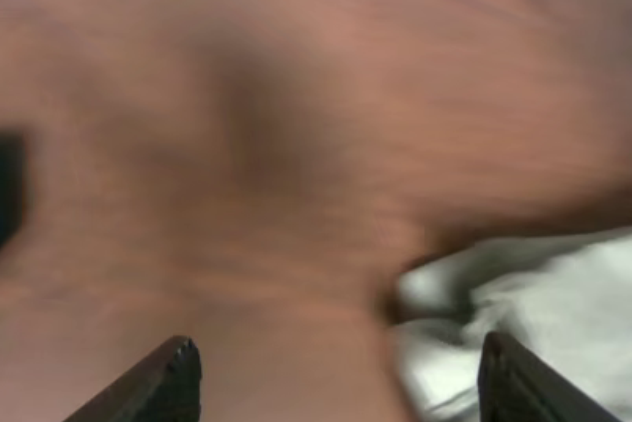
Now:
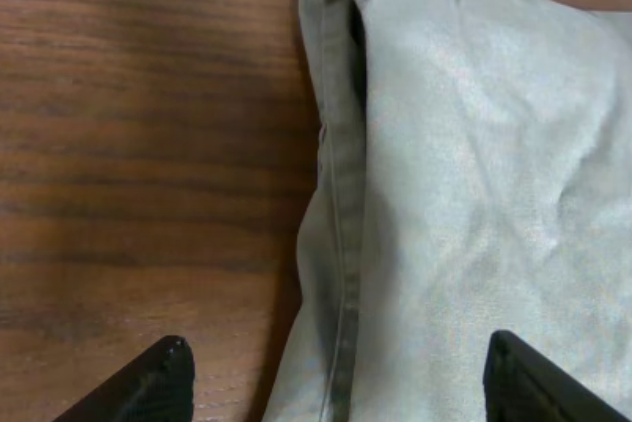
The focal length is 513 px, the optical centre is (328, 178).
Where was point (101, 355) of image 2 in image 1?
[393, 333]
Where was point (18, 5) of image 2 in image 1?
[356, 130]
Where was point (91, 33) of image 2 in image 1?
[391, 149]
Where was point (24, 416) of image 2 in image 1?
[355, 358]
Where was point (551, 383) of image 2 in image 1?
on the gripper
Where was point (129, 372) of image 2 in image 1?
on the gripper
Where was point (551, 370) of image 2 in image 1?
on the gripper
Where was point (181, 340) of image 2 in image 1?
on the gripper
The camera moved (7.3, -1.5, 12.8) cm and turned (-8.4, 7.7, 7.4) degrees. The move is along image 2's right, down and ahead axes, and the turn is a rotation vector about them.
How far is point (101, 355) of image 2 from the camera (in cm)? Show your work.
Same point in image 1: (393, 333)
Lens distortion: small
Corrected for the turn = (393, 333) rotated by (8.4, -7.7, -7.4) degrees = (337, 248)
Parallax in x = 337 − 101 = 236 px
Pixels from centre = 337 − 328 = 9 px
Depth = (focal length × move right − pixels from centre × move ahead) ÷ parallax = (513 × 7.3 − 9 × 12.8) ÷ 236 = (3744.9 − 115.2) ÷ 236 = 3629.7 ÷ 236 = 15.4 cm
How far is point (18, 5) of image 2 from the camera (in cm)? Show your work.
Same point in image 1: (356, 130)
Lens distortion: small
Corrected for the turn = (356, 130) rotated by (8.4, -7.7, -7.4) degrees = (275, 54)
Parallax in x = 275 − 18 = 257 px
Pixels from centre = 275 − 328 = -53 px
Depth = (focal length × move right − pixels from centre × move ahead) ÷ parallax = (513 × 7.3 − (-53) × 12.8) ÷ 257 = (3744.9 − (-678.4)) ÷ 257 = 4423.3 ÷ 257 = 17.2 cm
